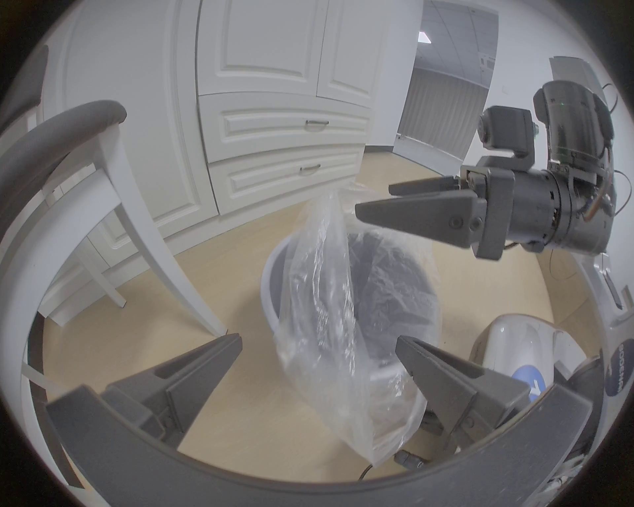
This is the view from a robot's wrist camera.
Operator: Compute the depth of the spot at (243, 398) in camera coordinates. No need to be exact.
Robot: 0.26 m.
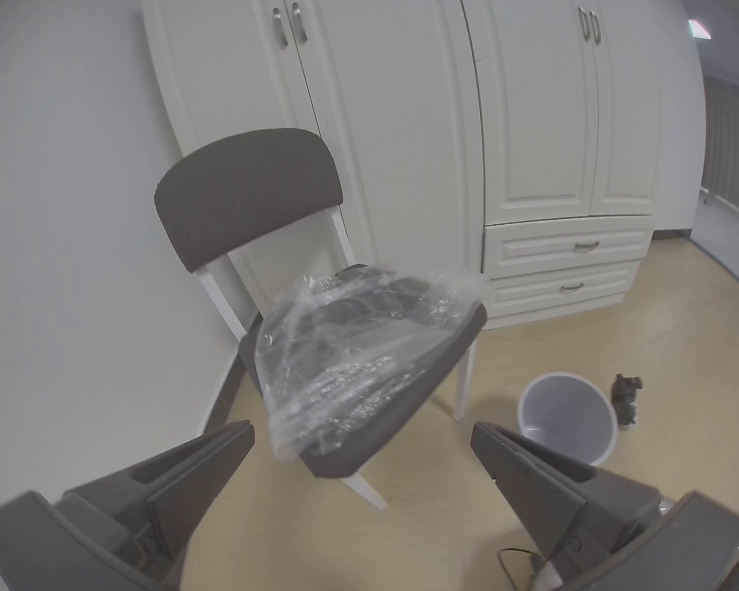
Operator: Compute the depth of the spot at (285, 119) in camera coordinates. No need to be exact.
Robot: 0.50 m.
